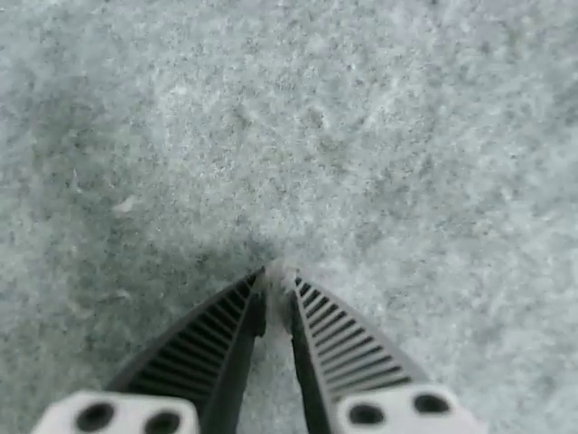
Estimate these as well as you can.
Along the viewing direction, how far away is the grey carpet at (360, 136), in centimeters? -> 13.1 cm
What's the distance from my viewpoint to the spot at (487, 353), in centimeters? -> 11.9 cm
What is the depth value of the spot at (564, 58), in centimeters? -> 12.2 cm
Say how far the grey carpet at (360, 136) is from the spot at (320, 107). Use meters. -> 0.017 m
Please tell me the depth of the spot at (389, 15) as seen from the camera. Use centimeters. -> 13.2 cm
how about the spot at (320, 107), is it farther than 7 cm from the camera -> yep
